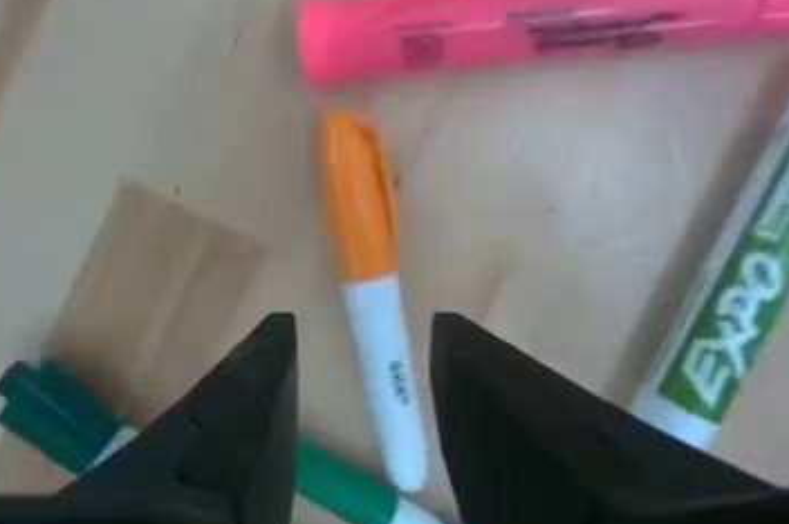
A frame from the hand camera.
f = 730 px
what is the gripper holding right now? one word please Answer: nothing
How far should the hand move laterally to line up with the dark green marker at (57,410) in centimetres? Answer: 6.3 centimeters left.
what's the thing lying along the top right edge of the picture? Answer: it's a pink marker.
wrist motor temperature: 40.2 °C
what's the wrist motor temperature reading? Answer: 40.2 °C
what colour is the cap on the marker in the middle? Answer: the cap is orange.
